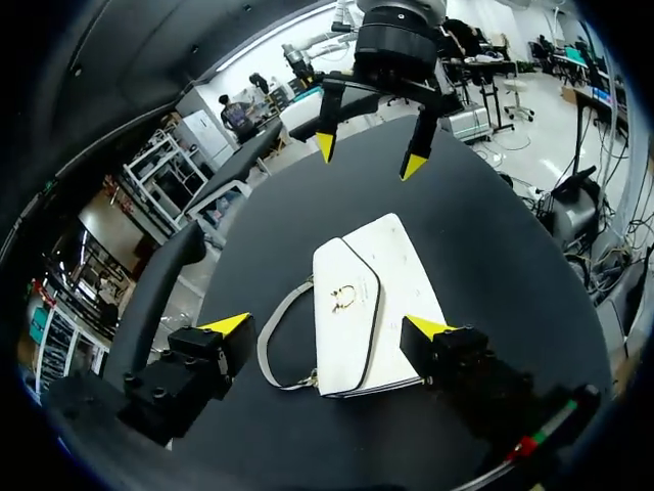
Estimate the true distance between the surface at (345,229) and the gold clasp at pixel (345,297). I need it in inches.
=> Estimated: 7.4 in.
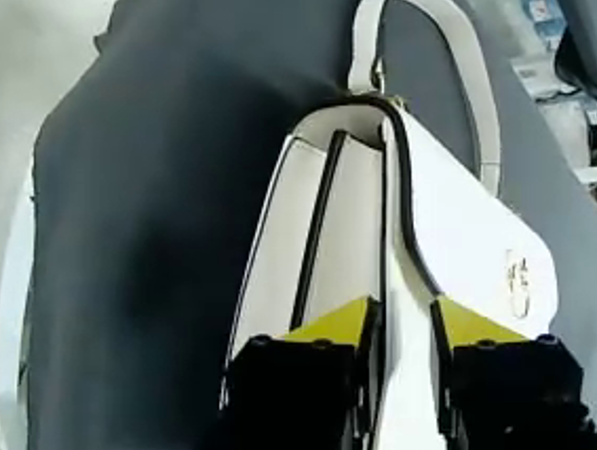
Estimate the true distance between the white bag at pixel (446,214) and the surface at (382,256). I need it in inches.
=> Estimated: 1.1 in.
